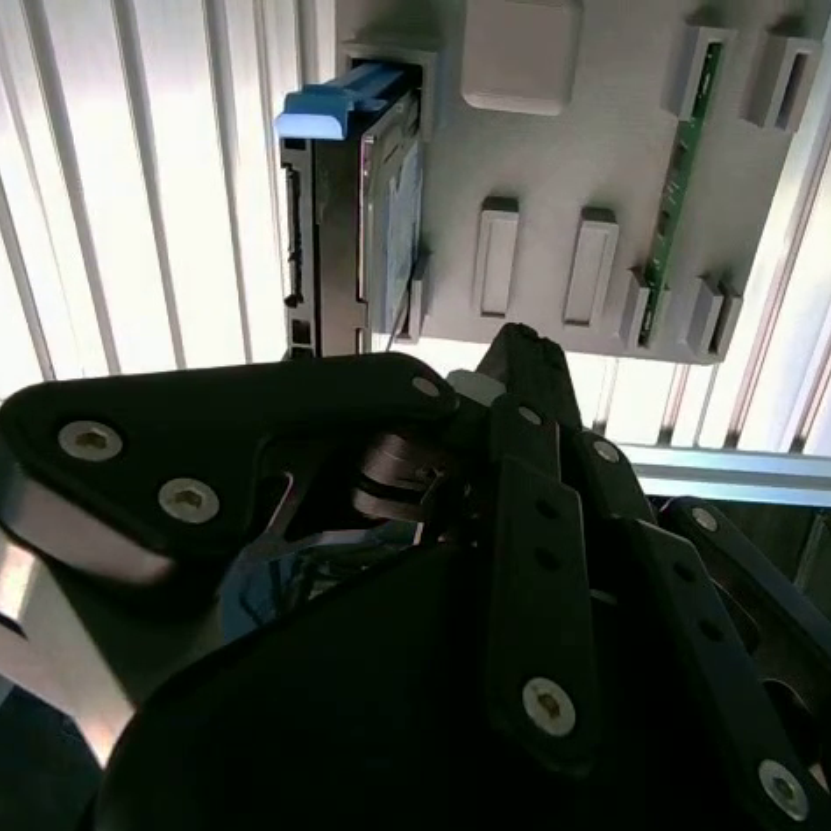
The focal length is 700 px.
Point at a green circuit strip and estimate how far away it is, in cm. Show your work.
Position in the image: (689, 130)
Opposite edges: (639, 342), (711, 44)
Size in pixels = √((711 - 639)² + (342 - 44)²) = 307 px
True size ≈ 13.3 cm
Depth = focal length · true size / size in pixels = 700 · 13.3 / 307 = 30.3 cm
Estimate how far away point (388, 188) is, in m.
0.222
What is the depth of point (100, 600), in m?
0.075
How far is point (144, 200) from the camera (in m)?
0.341
